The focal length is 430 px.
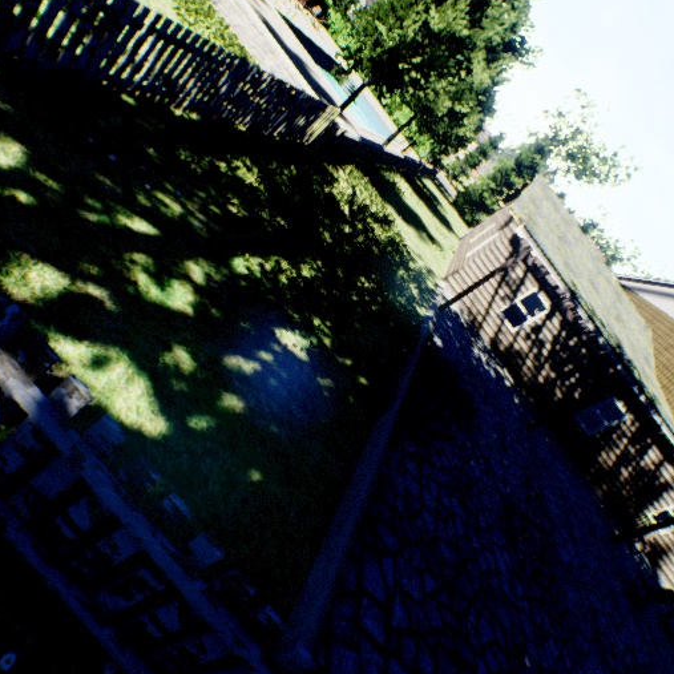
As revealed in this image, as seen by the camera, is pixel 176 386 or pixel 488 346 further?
pixel 488 346

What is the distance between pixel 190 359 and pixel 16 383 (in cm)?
234

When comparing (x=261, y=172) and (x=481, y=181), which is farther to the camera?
(x=481, y=181)

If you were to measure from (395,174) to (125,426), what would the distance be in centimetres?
2163

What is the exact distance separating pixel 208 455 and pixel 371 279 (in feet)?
21.7

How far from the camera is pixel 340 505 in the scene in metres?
4.76

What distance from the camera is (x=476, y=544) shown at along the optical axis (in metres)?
6.66

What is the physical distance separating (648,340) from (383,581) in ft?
75.5

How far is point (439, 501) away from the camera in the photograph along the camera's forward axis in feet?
21.3

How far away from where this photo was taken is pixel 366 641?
4.02 m

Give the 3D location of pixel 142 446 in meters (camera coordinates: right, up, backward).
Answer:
(-1.51, -0.84, -3.42)

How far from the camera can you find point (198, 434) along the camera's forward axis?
3876mm

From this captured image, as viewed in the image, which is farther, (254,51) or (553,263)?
(553,263)

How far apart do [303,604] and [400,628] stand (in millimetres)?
1403

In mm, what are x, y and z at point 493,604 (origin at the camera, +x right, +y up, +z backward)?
(2244, -3790, -6079)

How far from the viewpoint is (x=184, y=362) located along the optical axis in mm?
4200

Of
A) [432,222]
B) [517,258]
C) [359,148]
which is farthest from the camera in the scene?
[432,222]

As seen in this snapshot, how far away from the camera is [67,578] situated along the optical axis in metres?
2.37

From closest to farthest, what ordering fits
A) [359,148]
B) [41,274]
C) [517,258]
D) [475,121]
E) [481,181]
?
[41,274] → [517,258] → [359,148] → [475,121] → [481,181]

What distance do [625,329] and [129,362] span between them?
871 inches

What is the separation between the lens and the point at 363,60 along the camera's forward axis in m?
12.7

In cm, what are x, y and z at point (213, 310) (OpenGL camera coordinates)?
(-141, 32, -495)

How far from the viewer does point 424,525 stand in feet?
19.1
